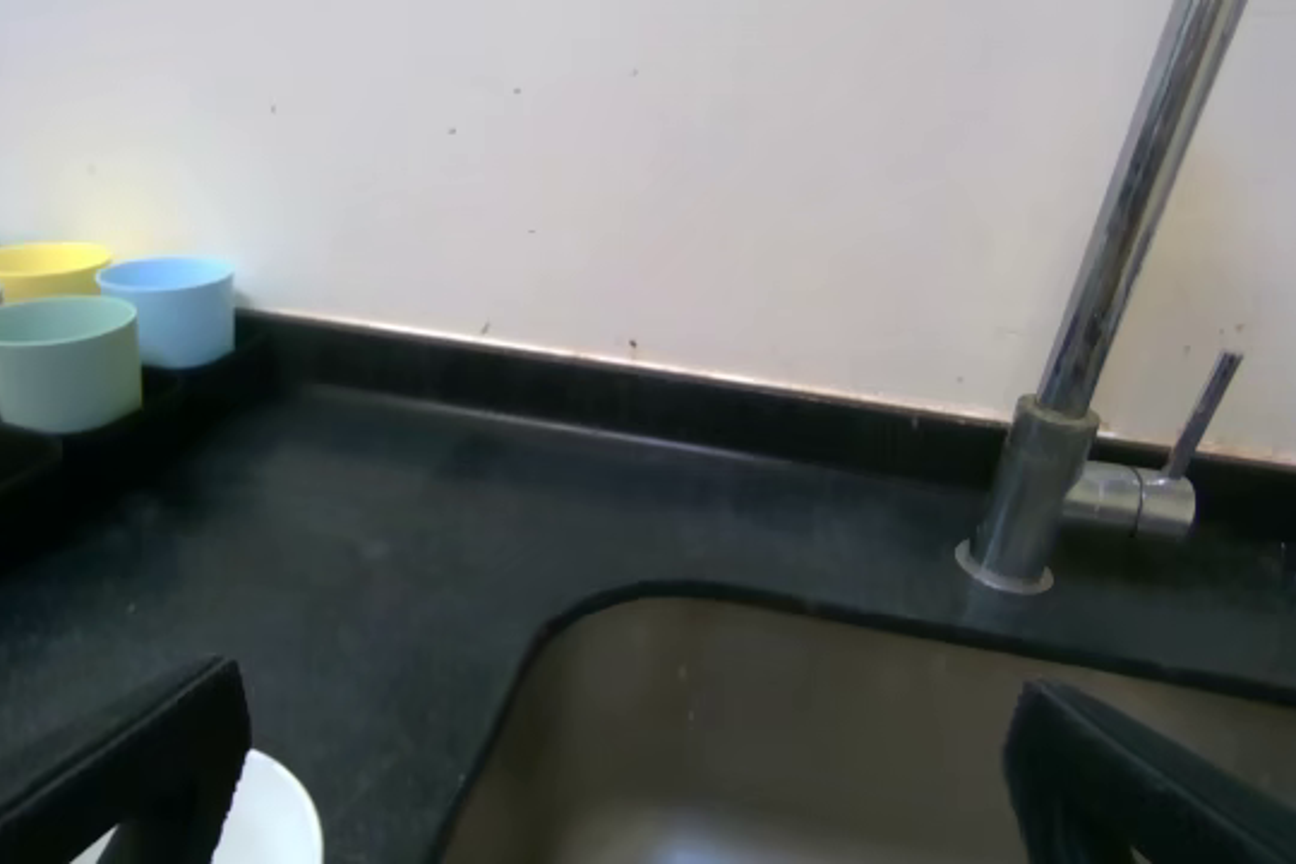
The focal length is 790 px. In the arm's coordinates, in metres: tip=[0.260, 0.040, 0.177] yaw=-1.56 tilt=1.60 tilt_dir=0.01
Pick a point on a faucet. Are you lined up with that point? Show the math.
Faucet: pixel (1057, 488)
Spot straight below the gripper: below the image
Gap right in the image ~ 0.205 m
Gap up in the image ~ 0.255 m
Image right, in the arm's axes = (cos(yaw), sin(yaw)) = (cos(-1.56), sin(-1.56)) = (0.011, -1.000)
Image up, in the arm's axes = (-sin(yaw), cos(yaw)) = (1.000, 0.011)
Move = gap right * image right + gap up * image up = 0.205 * (0.011, -1.000) + 0.255 * (1.000, 0.011) = (0.257, -0.202) m
New position = tip + move = (0.260, 0.040) + (0.257, -0.202) = (0.517, -0.162) m
Distance to move = sqrt(0.257**2 + (-0.202)**2) = 0.327 m
Lined up (within 0.02 m)? 0.327 >= 0.02, so no
